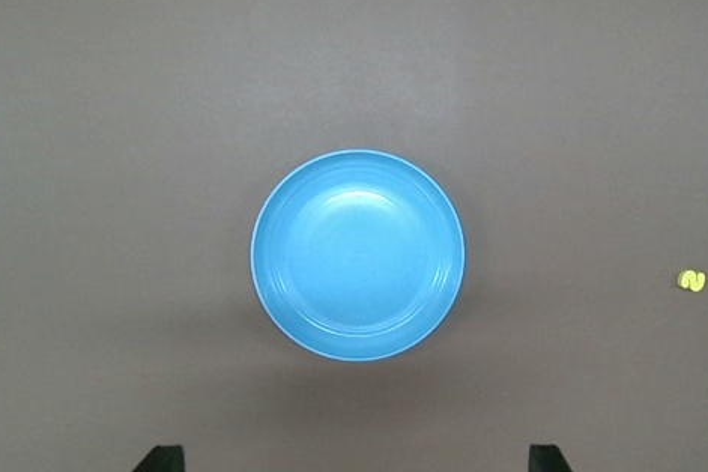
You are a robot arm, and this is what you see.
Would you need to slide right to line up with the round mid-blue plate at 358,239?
No
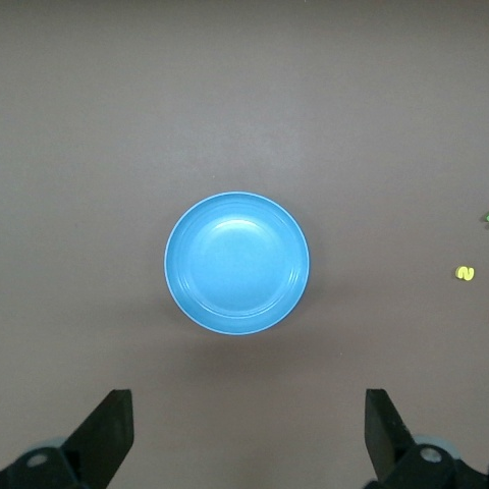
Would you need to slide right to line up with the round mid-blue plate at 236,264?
No
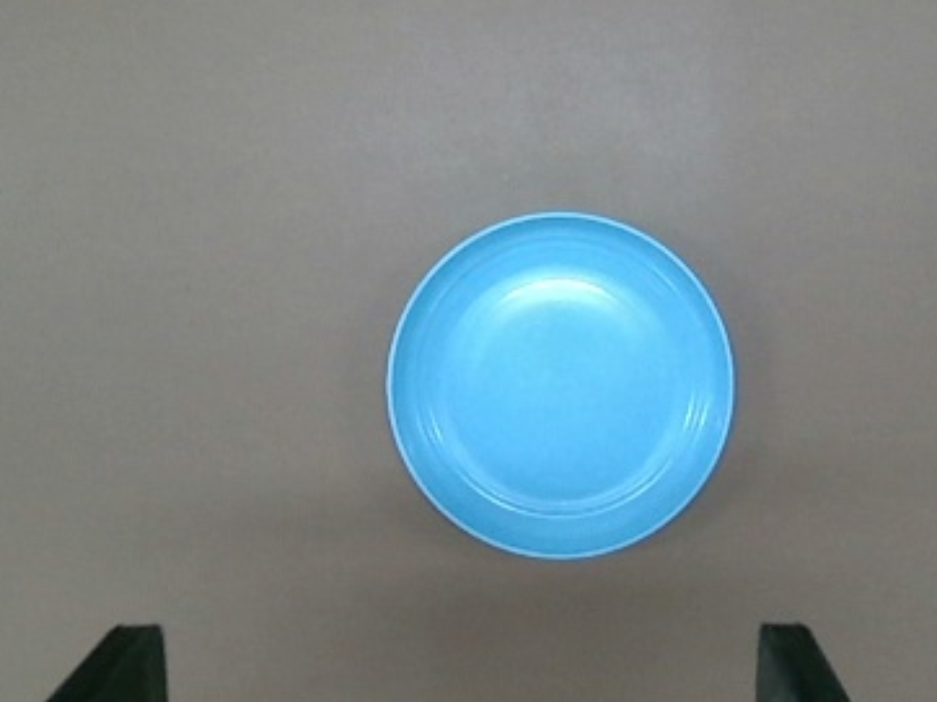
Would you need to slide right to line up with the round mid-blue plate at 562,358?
Yes
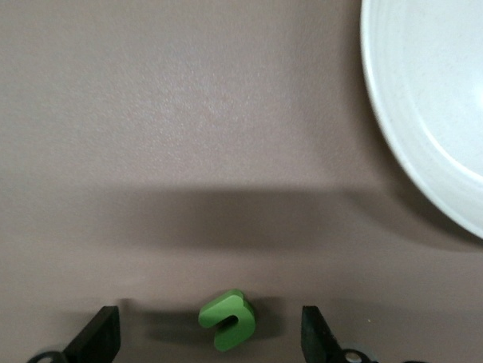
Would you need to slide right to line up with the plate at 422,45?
Yes
